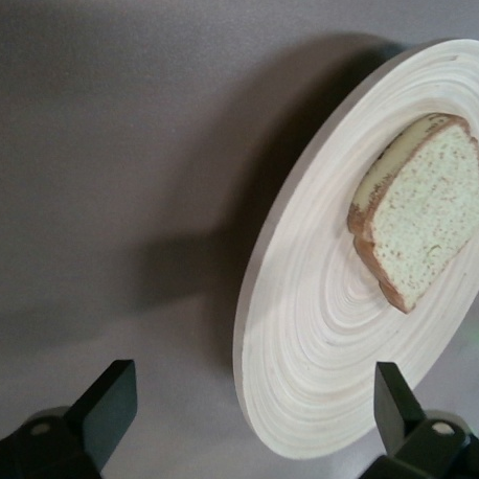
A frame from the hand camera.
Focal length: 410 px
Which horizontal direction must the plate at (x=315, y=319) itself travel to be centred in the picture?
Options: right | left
left

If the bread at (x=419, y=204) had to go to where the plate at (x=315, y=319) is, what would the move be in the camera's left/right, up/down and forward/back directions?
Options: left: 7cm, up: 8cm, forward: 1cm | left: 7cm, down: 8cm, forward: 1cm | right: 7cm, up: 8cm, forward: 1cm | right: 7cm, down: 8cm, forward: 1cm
left: 7cm, down: 8cm, forward: 1cm

